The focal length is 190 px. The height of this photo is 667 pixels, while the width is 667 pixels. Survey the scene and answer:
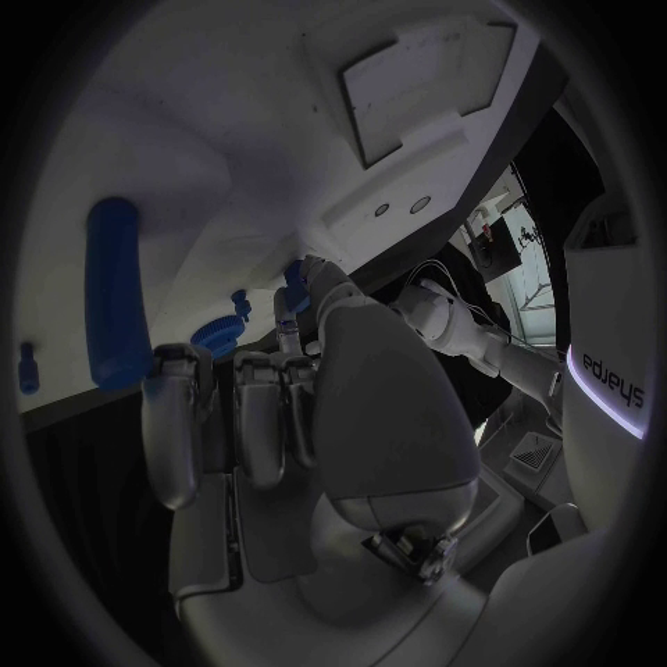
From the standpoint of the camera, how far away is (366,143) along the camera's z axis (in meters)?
0.051

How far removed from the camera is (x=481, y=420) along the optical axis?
43.35 inches

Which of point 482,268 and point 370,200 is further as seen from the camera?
point 482,268

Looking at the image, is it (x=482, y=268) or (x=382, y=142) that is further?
(x=482, y=268)

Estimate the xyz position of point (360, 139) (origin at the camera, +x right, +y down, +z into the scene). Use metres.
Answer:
(0.010, -0.052, 0.048)

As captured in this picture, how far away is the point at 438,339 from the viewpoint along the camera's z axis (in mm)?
373

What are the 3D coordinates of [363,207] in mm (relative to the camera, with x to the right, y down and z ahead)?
(24, -70, 116)

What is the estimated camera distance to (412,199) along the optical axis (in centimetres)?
13.2

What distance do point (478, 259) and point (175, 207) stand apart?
1.814m

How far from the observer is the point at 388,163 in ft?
0.306

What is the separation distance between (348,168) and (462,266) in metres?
1.490

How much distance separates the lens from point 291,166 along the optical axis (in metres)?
0.069

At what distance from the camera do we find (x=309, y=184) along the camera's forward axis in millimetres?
85

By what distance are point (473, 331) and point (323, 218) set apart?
466 mm

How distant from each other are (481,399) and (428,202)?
60.78 inches

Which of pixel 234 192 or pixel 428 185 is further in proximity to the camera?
pixel 428 185

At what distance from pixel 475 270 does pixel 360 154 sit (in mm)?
1626

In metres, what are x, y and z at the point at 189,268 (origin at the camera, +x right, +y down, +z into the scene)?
(-0.080, -0.030, 0.086)

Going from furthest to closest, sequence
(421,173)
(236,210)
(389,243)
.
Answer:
(389,243), (421,173), (236,210)

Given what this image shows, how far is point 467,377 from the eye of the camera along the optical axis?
1116 mm

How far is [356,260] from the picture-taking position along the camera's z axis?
227mm

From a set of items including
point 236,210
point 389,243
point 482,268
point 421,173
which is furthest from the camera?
point 482,268

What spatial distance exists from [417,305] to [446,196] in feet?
0.630
